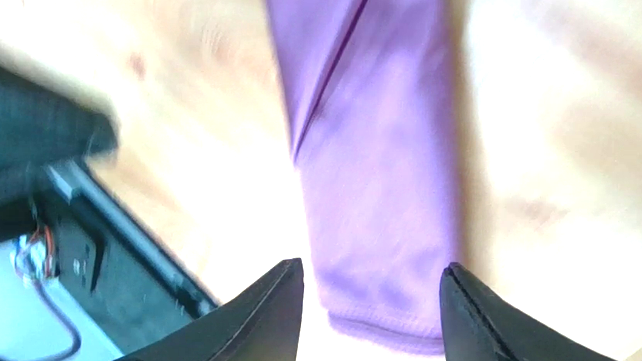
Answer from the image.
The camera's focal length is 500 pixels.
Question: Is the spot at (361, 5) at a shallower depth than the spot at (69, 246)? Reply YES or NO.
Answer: YES

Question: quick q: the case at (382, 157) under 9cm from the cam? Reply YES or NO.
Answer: NO

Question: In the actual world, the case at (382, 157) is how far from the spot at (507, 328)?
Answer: 13.4cm

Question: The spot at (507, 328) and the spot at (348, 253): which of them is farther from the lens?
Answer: the spot at (348, 253)

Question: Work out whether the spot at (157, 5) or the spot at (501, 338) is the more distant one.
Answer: the spot at (157, 5)

